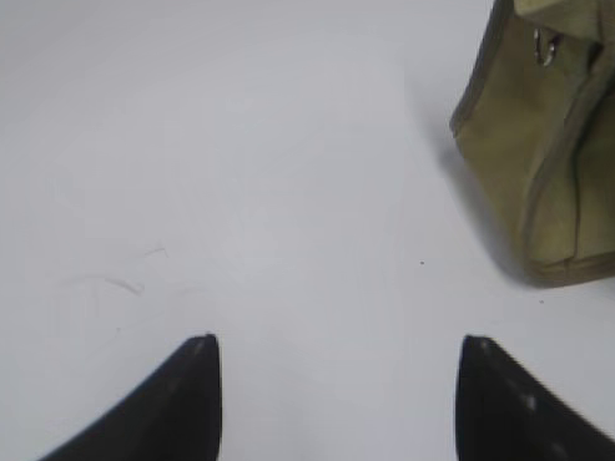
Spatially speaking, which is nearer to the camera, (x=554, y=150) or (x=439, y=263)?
(x=554, y=150)

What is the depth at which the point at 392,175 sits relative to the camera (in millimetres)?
470

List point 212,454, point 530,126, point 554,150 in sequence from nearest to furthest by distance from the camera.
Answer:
point 212,454 → point 554,150 → point 530,126

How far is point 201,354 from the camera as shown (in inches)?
4.29

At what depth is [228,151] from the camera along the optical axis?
49.6 cm

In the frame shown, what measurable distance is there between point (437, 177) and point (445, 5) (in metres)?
0.240

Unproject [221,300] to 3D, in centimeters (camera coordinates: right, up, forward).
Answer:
(-5.7, -4.6, 40.7)

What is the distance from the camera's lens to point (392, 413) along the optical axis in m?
0.353

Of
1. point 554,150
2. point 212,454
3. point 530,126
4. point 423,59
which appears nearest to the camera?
point 212,454

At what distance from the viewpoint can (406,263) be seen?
0.417 meters

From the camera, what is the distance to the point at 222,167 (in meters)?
0.484

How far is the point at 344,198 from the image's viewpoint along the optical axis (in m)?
0.457

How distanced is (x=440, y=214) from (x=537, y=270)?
81 millimetres

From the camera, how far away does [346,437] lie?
34.6 cm

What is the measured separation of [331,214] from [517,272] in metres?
0.135

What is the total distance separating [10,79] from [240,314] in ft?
1.125

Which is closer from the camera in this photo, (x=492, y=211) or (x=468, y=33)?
(x=492, y=211)

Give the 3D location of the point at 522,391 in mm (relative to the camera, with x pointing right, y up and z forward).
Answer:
(33, -25, 94)

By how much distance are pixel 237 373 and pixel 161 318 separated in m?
0.066

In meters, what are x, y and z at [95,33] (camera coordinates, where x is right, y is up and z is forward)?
(-0.209, 0.195, 0.612)

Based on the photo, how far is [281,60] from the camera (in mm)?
569

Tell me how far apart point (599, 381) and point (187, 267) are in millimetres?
269

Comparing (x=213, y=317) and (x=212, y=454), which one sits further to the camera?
(x=213, y=317)
